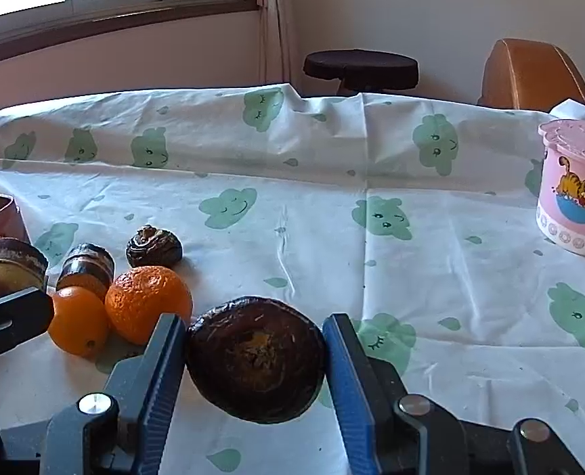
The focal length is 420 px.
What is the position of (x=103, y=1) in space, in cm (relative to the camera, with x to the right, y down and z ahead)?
(-73.6, -94.7, 134.0)

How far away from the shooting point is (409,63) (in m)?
1.894

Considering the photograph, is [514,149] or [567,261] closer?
[567,261]

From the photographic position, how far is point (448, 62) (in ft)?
7.036

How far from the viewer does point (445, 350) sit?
0.206 metres

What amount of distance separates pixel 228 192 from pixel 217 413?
0.732 ft

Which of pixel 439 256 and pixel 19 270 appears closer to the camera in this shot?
pixel 19 270

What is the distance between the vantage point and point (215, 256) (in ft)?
0.908

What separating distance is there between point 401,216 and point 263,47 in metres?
2.225

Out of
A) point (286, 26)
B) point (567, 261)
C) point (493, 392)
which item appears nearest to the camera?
point (493, 392)

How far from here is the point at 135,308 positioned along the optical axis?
19.4 cm

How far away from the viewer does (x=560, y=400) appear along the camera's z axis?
171 millimetres

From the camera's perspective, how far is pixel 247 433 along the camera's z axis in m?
0.168

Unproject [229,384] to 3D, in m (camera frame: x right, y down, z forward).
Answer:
(-0.017, 0.041, 0.109)

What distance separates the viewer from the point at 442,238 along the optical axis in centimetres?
29.8

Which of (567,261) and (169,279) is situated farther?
(567,261)

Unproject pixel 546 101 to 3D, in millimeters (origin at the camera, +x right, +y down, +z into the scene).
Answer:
(748, -379, 999)

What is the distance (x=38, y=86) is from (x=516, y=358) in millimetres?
1508

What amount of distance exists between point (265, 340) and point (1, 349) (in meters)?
0.090

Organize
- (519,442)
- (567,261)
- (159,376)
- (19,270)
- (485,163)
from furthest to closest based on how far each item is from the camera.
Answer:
(485,163) > (567,261) > (19,270) > (159,376) > (519,442)

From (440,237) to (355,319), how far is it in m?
0.114

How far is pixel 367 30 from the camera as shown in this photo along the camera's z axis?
2.242 meters

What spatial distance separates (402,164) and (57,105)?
41.9 cm
